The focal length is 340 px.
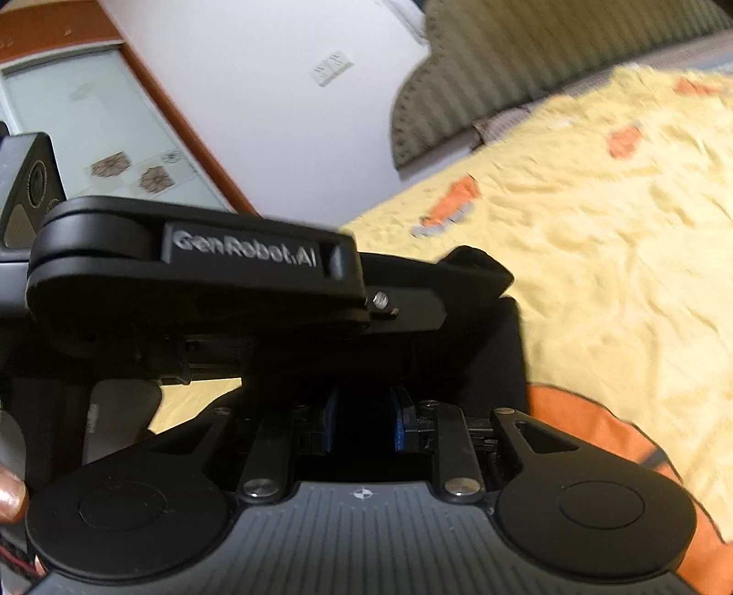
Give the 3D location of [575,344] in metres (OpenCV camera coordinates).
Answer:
(0.102, 0.016, 0.145)

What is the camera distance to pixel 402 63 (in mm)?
1043

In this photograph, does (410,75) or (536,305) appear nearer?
(536,305)

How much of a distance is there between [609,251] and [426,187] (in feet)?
1.540

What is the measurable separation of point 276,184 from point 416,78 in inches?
32.41

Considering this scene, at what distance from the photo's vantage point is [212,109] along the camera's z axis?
132.0 centimetres

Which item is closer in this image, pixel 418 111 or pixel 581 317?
pixel 581 317

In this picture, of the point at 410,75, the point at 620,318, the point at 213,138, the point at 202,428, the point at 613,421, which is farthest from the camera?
the point at 213,138

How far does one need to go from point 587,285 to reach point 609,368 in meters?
0.063

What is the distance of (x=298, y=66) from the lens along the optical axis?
113.7 cm

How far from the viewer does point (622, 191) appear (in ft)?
0.653

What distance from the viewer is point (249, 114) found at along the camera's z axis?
51.68 inches

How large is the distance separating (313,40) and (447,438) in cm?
153.4

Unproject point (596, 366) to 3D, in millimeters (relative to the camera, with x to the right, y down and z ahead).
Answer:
(103, 25, 128)

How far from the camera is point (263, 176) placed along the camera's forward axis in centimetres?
149.5

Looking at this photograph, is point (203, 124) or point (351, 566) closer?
point (351, 566)

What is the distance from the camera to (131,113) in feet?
3.786

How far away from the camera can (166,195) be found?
125.6cm

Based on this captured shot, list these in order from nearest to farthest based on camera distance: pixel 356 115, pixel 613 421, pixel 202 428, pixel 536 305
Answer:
1. pixel 202 428
2. pixel 613 421
3. pixel 536 305
4. pixel 356 115

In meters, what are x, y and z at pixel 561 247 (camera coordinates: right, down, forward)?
(0.135, -0.045, 0.207)

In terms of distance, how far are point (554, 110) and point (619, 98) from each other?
0.513 feet

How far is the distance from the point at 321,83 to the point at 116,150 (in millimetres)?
962

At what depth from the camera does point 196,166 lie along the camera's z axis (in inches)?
56.51
